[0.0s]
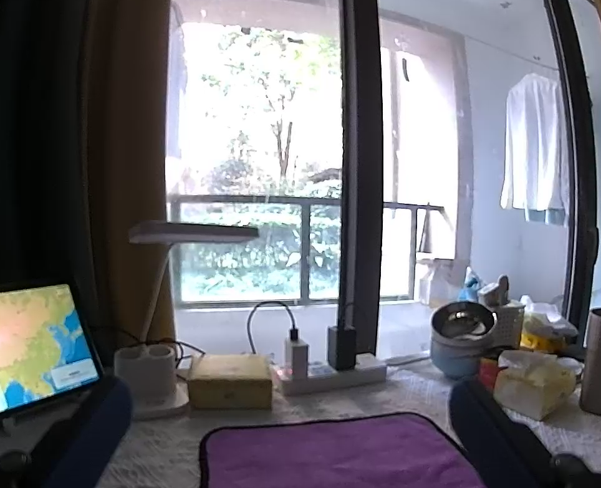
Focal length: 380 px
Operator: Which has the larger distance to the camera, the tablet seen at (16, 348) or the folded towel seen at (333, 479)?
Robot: The tablet.
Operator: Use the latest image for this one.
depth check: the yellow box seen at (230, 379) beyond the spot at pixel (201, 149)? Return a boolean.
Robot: False
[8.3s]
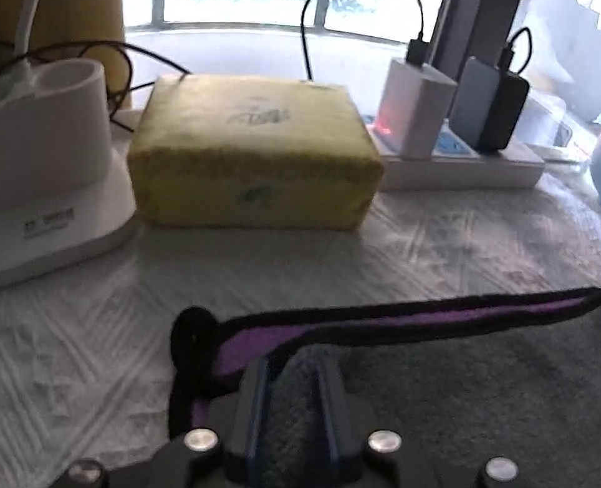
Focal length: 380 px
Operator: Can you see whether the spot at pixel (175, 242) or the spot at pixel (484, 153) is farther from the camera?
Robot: The spot at pixel (484, 153).
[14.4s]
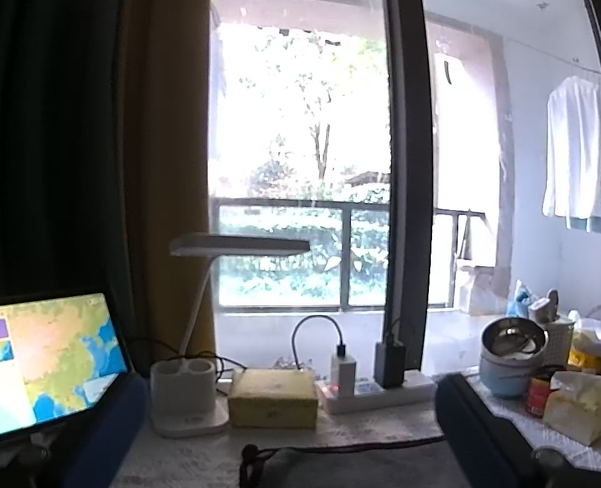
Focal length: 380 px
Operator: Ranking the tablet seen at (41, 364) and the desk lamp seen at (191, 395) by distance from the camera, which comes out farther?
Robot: The desk lamp.
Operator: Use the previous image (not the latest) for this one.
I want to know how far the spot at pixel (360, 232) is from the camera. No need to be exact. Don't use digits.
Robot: Eight inches.
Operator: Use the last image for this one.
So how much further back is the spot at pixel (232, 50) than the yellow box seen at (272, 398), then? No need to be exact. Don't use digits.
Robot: Eight inches.
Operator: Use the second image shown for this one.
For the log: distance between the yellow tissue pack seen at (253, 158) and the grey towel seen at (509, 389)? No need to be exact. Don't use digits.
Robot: Six inches.
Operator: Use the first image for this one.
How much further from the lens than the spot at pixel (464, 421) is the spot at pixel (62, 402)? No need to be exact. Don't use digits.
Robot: Fourteen inches.
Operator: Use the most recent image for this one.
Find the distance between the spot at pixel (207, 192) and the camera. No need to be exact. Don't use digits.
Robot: Twenty-two inches.
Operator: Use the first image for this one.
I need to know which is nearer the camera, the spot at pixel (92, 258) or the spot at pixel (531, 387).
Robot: The spot at pixel (531, 387).
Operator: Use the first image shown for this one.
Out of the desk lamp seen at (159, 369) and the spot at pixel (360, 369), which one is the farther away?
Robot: The spot at pixel (360, 369).
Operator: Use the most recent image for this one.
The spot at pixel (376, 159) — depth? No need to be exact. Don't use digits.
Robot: Thirty-one inches.
